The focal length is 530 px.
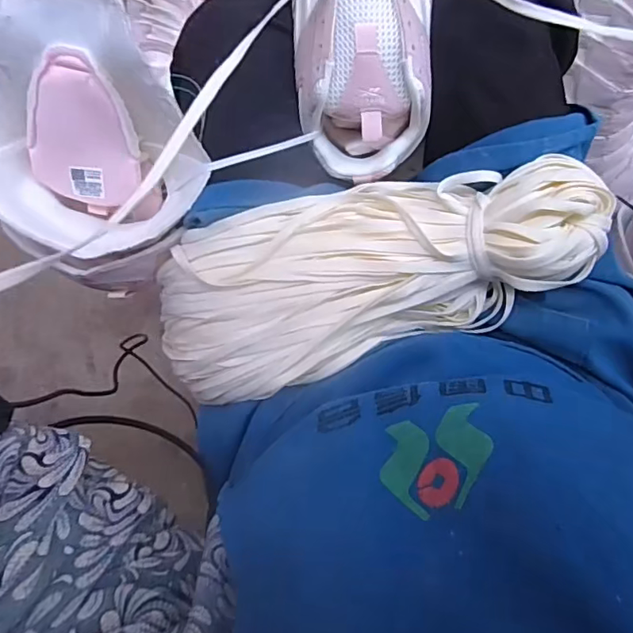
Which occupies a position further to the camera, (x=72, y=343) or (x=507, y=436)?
(x=72, y=343)

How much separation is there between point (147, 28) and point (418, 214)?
48.0cm

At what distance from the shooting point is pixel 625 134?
647 millimetres

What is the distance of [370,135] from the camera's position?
1.309ft

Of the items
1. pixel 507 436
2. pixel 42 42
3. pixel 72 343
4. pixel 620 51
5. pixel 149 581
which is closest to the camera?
pixel 507 436

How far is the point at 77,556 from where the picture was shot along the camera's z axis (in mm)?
317

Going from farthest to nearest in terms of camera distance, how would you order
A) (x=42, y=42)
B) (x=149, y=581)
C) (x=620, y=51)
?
1. (x=620, y=51)
2. (x=42, y=42)
3. (x=149, y=581)

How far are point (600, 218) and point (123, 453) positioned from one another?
807mm

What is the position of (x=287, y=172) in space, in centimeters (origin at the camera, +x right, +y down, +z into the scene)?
(-2.7, -15.3, 54.8)

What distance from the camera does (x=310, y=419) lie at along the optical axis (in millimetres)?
365

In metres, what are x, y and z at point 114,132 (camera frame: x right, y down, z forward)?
(-0.151, -0.144, 0.416)

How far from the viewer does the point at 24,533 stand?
29.4 cm

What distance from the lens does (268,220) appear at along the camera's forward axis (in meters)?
0.41

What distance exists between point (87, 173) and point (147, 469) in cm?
61.0

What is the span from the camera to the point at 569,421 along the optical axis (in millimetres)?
297

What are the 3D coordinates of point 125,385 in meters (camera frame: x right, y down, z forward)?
(-0.294, 0.103, 0.897)

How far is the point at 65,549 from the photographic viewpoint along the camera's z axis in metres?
0.31

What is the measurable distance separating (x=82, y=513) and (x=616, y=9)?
687 millimetres

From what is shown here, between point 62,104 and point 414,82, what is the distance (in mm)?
261

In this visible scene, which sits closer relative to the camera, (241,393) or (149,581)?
(149,581)

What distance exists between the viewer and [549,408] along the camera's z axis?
0.31m

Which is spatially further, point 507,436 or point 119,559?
point 119,559

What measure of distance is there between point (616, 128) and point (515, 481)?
1.863 feet
